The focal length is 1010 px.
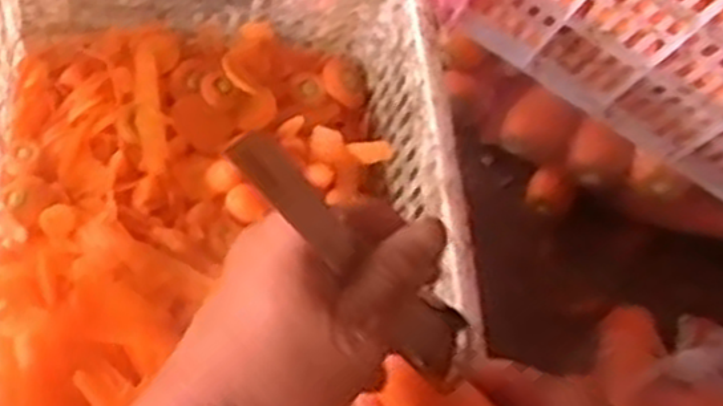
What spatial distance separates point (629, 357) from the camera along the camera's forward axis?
3.193ft

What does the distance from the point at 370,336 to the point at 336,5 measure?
0.503m

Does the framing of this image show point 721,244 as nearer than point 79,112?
No

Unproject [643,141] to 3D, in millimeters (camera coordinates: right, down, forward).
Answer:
(254, -59, 981)

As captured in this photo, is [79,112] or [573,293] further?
[573,293]

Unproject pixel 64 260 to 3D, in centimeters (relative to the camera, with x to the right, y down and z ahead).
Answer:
(-23.2, 4.6, 76.9)

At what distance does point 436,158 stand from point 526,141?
0.270 m

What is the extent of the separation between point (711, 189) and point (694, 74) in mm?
133

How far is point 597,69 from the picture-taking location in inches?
36.12

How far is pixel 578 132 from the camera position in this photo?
0.987m

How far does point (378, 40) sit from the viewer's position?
88.9cm

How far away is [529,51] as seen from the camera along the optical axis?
94.5 centimetres

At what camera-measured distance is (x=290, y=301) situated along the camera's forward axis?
1.313 feet

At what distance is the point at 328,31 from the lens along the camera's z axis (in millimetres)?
894

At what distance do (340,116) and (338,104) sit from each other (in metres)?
0.013

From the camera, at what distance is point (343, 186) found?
85.7 centimetres

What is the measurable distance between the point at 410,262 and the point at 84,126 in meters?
0.484

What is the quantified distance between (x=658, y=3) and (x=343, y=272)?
49.4 centimetres

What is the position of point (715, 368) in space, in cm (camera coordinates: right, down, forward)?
(30.0, 14.1, 94.9)

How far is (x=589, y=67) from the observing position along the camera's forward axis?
3.015 ft
